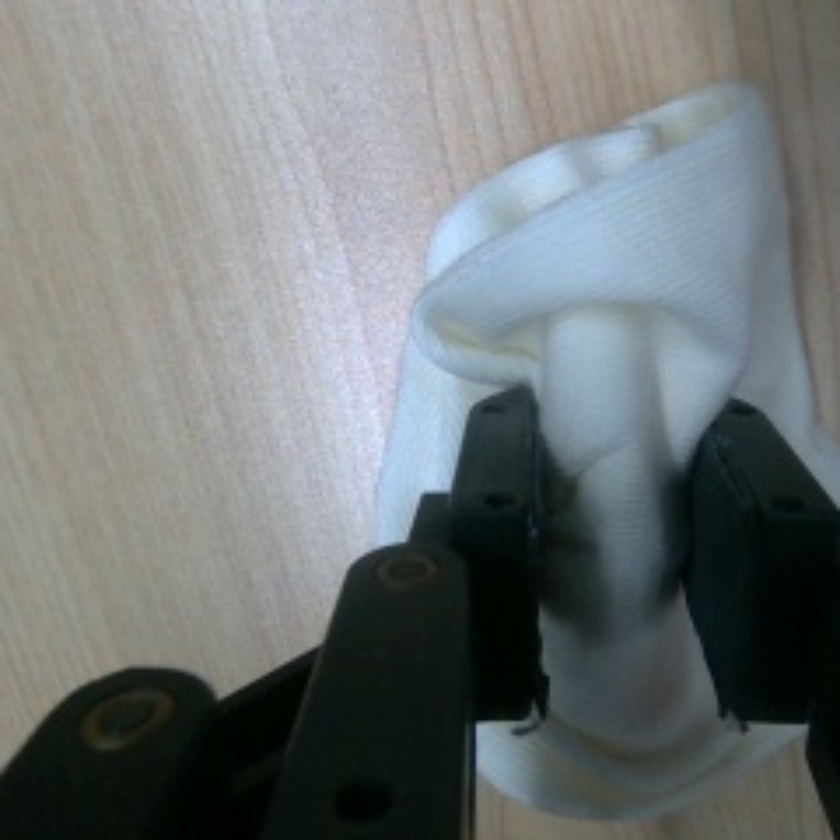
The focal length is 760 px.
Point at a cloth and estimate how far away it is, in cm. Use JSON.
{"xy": [603, 299], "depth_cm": 9.1}
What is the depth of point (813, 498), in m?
0.078
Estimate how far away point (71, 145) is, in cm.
12.0
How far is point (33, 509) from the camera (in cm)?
13.4
